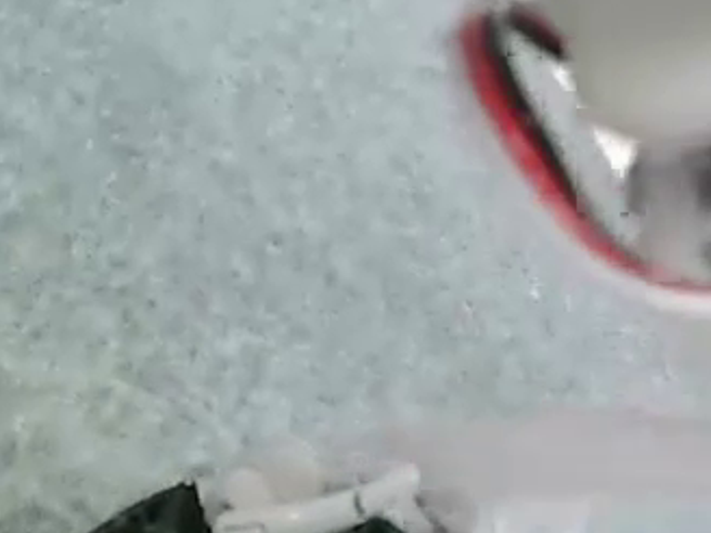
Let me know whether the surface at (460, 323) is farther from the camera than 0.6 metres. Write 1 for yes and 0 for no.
0
